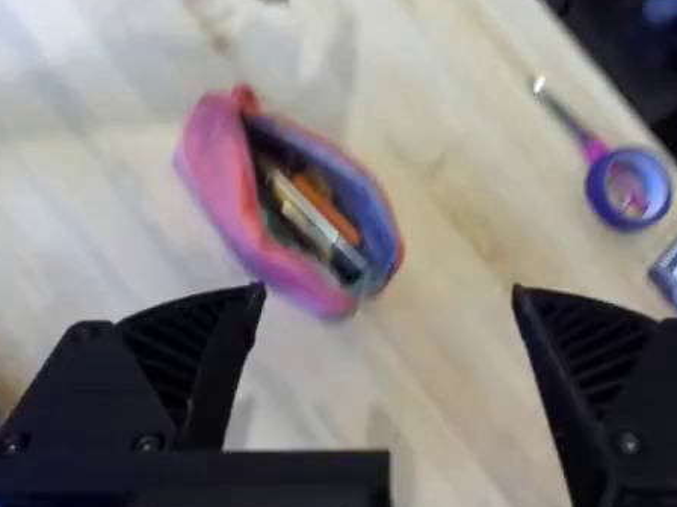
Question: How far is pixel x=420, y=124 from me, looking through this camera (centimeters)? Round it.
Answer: 59 centimeters.

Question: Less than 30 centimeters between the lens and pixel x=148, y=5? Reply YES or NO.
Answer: NO.

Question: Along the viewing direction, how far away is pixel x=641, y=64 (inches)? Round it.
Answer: Somewhere near 78 inches.

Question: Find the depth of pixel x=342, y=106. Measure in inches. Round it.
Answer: 22 inches, roughly.

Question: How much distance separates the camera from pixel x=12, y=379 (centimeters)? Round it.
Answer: Its depth is about 44 centimeters.

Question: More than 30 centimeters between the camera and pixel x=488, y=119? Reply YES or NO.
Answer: YES.

